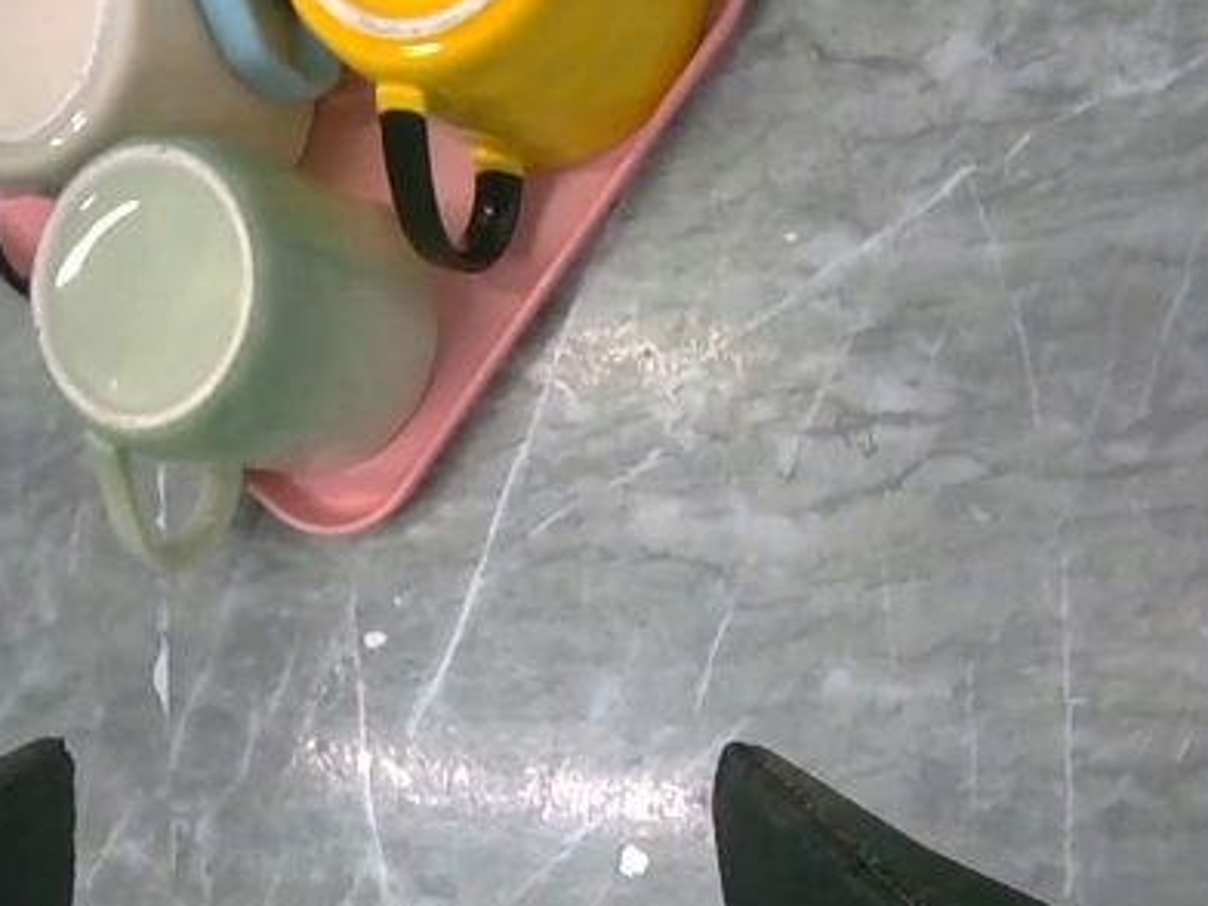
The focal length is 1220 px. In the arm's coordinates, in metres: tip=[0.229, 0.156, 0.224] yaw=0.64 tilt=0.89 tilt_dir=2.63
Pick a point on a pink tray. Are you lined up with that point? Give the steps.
Pink tray: at (485, 309)
Going straight down, the gripper lands at: (773, 632)
Gap right in the image ≈ -0.085 m
Gap up in the image ≈ 0.093 m
Image right, in the arm's axes = (cos(yaw), sin(yaw)) = (cos(0.64), sin(0.64)) = (0.802, 0.597)
Image up, in the arm's axes = (-sin(yaw), cos(yaw)) = (-0.597, 0.802)
Move = gap right × image right + gap up × image up = -0.085 × (0.802, 0.597) + 0.093 × (-0.597, 0.802) = (-0.124, 0.024) m
New position = tip + move = (0.229, 0.156) + (-0.124, 0.024) = (0.105, 0.180) m
Distance to move = √((-0.124)² + 0.024²) = 0.126 m
Lined up (within 0.02 m)? 0.126 ≥ 0.02, so no
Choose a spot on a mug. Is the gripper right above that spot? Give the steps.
Mug: at (238, 322)
Going straight down, the gripper lands at: (773, 632)
Gap right in the image ≈ -0.109 m
Gap up in the image ≈ 0.079 m
Image right, in the arm's axes = (cos(yaw), sin(yaw)) = (cos(0.64), sin(0.64)) = (0.802, 0.597)
Image up, in the arm's axes = (-sin(yaw), cos(yaw)) = (-0.597, 0.802)
Move = gap right × image right + gap up × image up = -0.109 × (0.802, 0.597) + 0.079 × (-0.597, 0.802) = (-0.135, -0.002) m
New position = tip + move = (0.229, 0.156) + (-0.135, -0.002) = (0.094, 0.154) m
Distance to move = √((-0.135)² + (-0.002)²) = 0.135 m
Lined up (within 0.02 m)? 0.135 ≥ 0.02, so no
